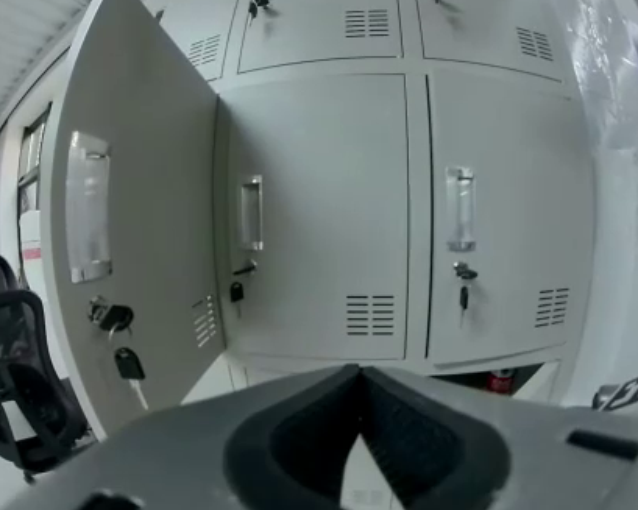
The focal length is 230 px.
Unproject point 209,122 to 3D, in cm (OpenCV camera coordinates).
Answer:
(-17.4, -20.1, 32.9)

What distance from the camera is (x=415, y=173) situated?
0.928 feet

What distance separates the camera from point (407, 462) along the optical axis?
65 millimetres

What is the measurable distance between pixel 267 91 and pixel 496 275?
1.402 feet

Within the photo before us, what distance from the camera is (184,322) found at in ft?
0.919

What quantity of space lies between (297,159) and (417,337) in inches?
11.99

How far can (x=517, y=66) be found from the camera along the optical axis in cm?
22.2

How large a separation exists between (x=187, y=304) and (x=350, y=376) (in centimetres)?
26.8

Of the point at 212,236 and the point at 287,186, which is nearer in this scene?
the point at 287,186

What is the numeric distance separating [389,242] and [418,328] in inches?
5.16

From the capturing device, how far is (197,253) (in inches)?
12.60

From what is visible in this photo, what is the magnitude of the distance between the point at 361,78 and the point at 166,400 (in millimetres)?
467

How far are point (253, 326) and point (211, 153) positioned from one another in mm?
275

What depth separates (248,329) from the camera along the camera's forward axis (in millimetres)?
362

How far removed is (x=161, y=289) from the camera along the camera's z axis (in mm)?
243

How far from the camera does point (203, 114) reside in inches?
12.11

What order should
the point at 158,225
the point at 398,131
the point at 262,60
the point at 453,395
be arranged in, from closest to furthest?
the point at 453,395
the point at 158,225
the point at 398,131
the point at 262,60

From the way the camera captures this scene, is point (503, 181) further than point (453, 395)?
Yes

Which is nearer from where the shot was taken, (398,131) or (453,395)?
(453,395)

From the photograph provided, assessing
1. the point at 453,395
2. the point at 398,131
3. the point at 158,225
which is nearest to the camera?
the point at 453,395

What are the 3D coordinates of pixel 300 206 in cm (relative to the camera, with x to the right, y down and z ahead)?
(-2.6, -6.6, 32.2)

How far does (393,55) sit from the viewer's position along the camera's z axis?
0.267m

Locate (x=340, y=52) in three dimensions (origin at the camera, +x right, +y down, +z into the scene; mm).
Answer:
(21, -301, 284)
